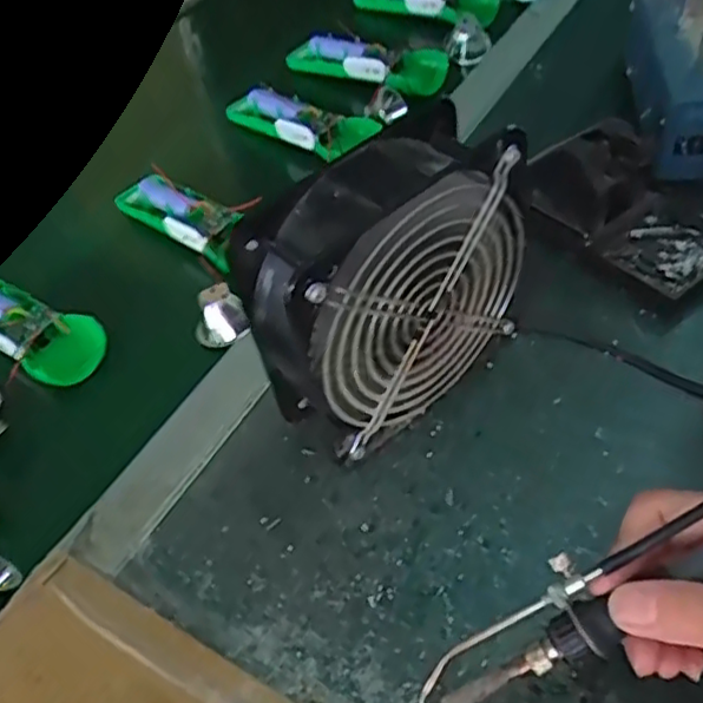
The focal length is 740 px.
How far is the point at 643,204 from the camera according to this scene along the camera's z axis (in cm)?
43.7

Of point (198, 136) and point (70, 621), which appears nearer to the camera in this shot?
point (70, 621)

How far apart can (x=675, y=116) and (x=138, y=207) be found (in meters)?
0.350

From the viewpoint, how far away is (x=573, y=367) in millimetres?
417

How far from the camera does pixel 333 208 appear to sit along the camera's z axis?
1.031 feet

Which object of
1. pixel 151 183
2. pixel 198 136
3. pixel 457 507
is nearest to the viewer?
pixel 457 507

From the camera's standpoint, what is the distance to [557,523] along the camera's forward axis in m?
0.368

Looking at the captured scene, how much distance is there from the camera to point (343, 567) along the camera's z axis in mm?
367

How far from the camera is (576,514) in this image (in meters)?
0.369

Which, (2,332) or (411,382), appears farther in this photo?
(2,332)

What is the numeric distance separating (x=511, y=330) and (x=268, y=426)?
0.148 meters

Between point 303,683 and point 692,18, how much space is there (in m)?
0.389

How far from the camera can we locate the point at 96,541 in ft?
1.269

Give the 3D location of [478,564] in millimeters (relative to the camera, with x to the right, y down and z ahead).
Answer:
(61, 103, 359)

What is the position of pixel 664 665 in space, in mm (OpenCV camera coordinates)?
(122, 122, 288)

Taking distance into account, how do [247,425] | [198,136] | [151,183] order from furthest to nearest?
[198,136] > [151,183] > [247,425]

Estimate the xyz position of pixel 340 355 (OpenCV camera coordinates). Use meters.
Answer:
(-0.005, 0.002, 0.333)

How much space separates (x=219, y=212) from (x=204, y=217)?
0.011m

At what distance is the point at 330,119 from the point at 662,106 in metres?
0.224

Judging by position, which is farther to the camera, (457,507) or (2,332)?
(2,332)

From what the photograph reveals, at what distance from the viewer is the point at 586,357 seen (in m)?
0.420

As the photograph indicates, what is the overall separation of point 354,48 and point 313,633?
410 millimetres

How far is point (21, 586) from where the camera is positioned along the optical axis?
371 mm
